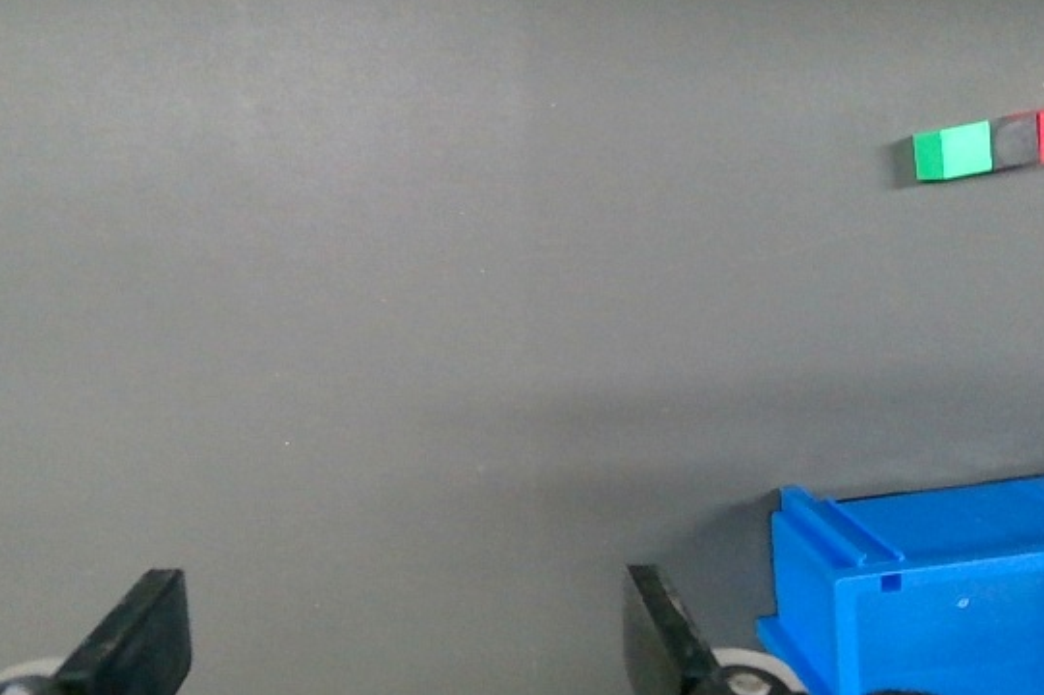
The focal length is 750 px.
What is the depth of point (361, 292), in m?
0.590
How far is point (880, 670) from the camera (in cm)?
63.7
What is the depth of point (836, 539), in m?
0.512
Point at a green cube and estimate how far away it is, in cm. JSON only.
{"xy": [948, 153], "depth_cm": 53.8}
